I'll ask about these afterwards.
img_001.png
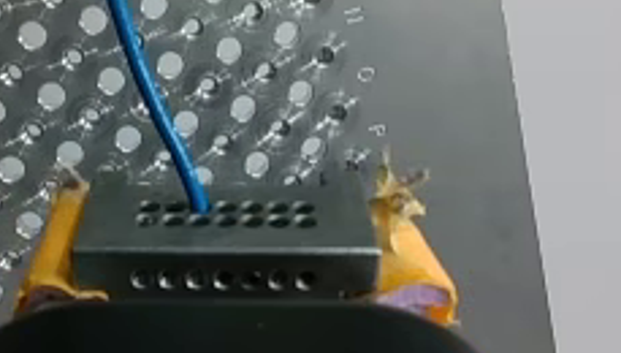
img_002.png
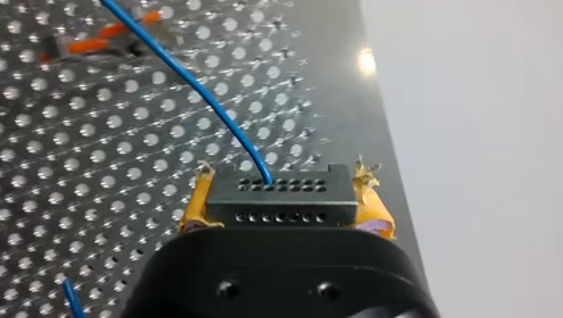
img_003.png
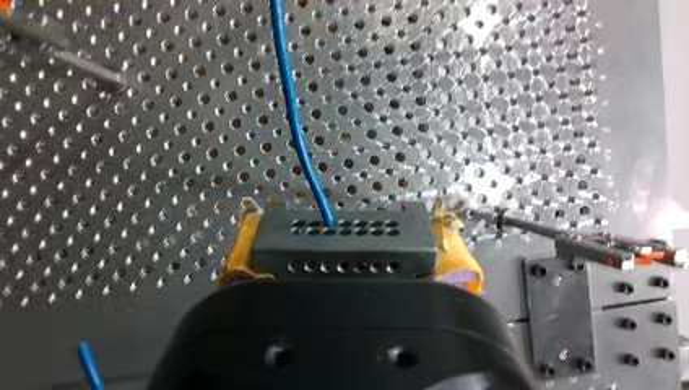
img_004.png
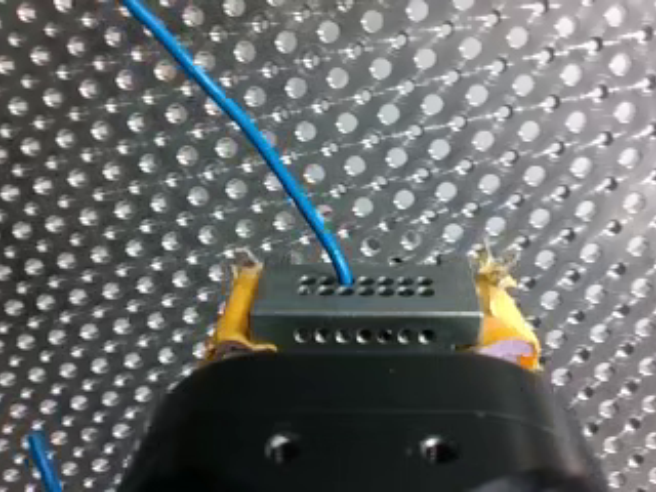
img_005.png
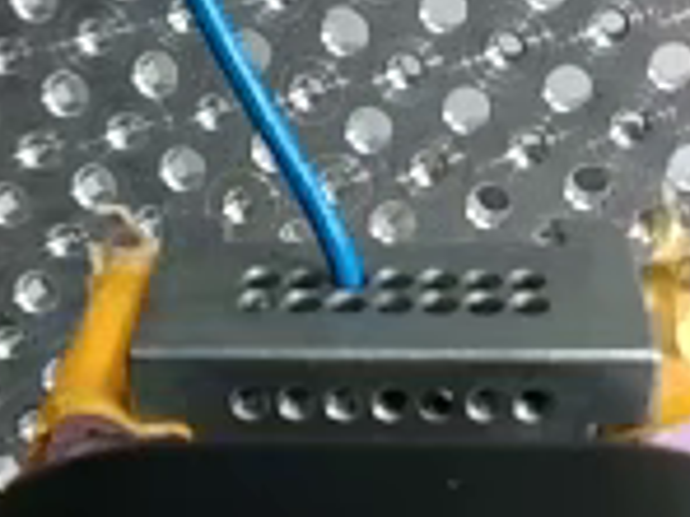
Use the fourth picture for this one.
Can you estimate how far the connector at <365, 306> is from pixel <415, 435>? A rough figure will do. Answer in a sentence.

The 3D distance between pixel <415, 435> and the connector at <365, 306> comes to 4 cm.

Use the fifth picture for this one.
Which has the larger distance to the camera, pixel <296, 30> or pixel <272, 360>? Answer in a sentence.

Seen from the camera, of pixel <296, 30> and pixel <272, 360> the further one is pixel <296, 30>.

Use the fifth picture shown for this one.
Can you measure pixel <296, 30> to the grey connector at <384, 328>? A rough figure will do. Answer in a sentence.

The direct distance between pixel <296, 30> and the grey connector at <384, 328> works out to 16 cm.

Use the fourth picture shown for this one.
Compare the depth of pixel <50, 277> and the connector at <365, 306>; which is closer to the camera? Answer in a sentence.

Between pixel <50, 277> and the connector at <365, 306>, the one that comes first in depth is the connector at <365, 306>.

